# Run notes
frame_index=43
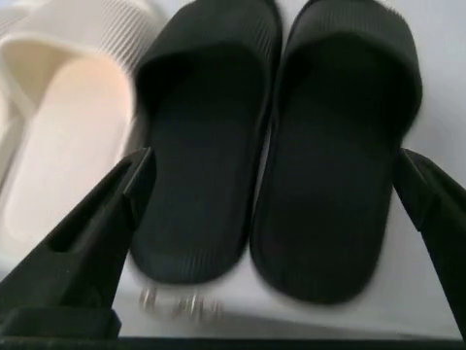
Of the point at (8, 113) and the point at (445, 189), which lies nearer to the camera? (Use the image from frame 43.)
point at (445, 189)
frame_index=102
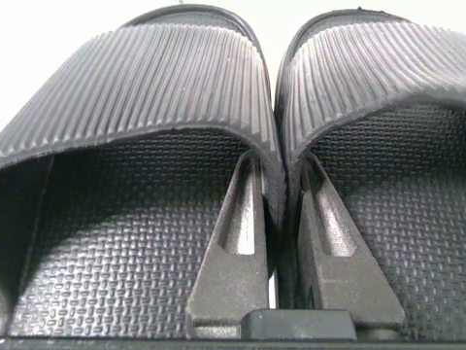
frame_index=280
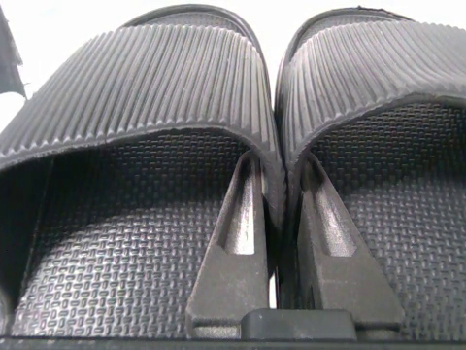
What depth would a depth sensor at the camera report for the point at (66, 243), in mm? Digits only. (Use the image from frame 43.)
81
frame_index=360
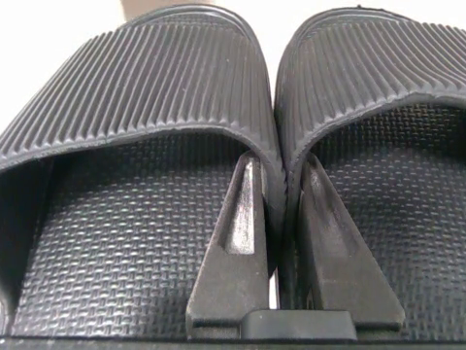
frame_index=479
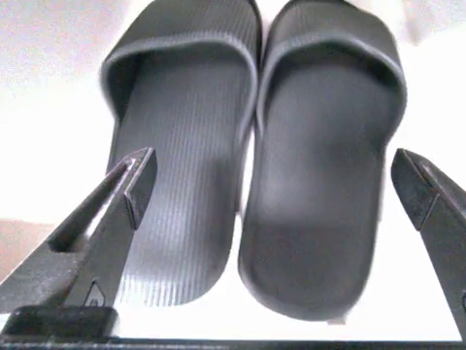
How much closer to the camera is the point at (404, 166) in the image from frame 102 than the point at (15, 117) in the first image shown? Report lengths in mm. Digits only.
157
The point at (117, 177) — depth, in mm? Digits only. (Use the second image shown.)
128
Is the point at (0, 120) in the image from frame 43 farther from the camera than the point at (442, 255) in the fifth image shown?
Yes.
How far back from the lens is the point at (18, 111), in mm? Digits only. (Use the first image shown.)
282
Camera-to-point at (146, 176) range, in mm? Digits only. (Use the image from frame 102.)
129
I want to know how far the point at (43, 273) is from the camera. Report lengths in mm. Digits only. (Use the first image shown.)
70
